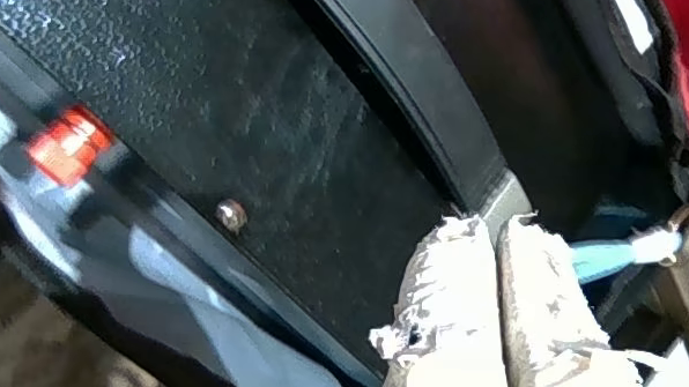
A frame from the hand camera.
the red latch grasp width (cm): 2.3
